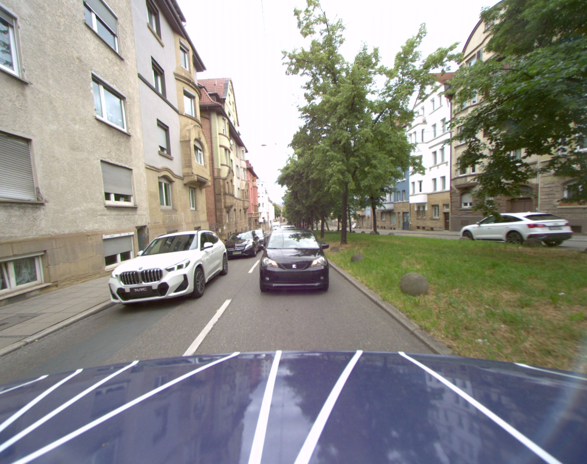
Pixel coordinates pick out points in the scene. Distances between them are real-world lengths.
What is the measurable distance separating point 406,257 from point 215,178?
2128 cm

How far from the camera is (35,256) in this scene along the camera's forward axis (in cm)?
591

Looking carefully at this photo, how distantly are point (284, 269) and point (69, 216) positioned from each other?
7.19 meters

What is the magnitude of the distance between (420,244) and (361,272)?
271 inches

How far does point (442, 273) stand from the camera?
19.3ft

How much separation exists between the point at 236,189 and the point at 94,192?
82.0 feet

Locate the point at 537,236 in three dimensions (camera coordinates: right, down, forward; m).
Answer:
(10.22, 0.20, 10.72)

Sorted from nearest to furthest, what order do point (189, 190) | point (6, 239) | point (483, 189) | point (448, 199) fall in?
point (6, 239) < point (483, 189) < point (189, 190) < point (448, 199)

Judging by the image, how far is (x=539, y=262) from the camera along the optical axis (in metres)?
6.28

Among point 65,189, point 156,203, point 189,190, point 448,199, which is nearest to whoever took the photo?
point 65,189

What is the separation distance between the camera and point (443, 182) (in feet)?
94.3

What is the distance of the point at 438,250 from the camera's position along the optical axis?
31.2 ft

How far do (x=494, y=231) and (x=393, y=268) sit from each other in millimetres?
9610

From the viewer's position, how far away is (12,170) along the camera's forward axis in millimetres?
5600

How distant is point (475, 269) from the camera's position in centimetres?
604

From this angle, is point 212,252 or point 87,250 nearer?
point 212,252

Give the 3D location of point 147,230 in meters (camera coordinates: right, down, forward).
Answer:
(-7.06, -0.06, 11.05)

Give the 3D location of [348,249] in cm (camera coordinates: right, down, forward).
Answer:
(280, 90, 1255)

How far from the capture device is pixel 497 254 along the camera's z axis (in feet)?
25.2

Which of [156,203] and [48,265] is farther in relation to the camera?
[156,203]

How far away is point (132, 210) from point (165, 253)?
15.7 feet

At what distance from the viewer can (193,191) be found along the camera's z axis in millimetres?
18033

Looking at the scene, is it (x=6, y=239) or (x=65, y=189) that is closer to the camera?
(x=6, y=239)
